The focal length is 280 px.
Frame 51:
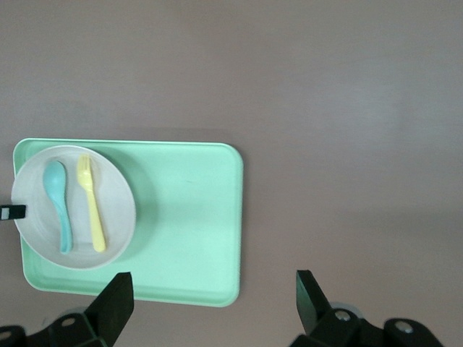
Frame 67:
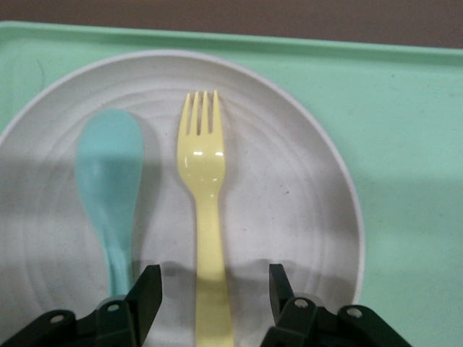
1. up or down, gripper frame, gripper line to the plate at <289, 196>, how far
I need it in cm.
up: 4.7
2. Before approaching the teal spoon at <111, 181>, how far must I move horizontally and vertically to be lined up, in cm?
left: 5.4, up: 5.8
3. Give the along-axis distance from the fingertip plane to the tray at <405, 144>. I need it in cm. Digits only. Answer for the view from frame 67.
0.5
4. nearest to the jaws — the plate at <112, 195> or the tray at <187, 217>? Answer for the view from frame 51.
tray
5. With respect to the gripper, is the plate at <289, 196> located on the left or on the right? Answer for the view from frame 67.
right
